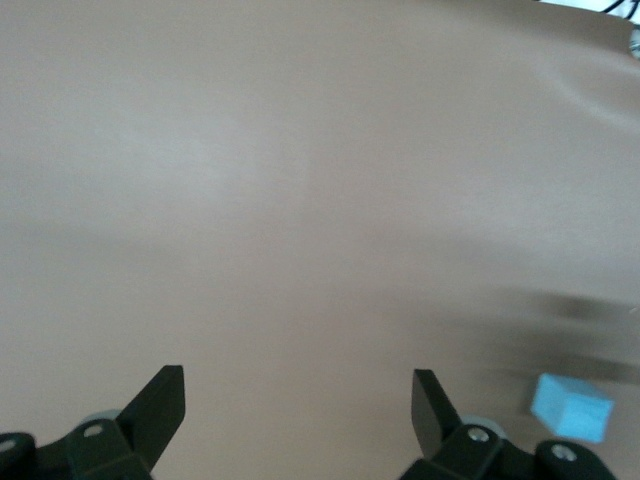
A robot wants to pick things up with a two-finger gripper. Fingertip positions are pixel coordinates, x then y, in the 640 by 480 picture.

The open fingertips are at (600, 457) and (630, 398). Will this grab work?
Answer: No

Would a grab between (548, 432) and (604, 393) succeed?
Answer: Yes

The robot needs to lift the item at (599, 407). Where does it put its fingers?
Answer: [[565, 436], [578, 377]]

